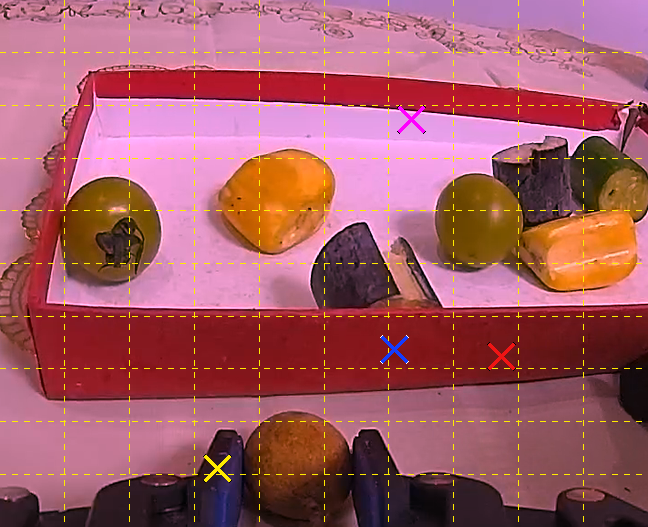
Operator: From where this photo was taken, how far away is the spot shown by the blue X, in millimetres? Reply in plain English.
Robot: 188 millimetres from the camera.
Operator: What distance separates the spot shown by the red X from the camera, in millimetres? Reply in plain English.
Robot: The spot shown by the red X sits about 199 millimetres away.
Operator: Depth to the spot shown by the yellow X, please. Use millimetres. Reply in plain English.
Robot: That's 122 millimetres.
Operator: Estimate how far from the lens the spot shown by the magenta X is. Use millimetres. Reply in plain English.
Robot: 357 millimetres from the camera.
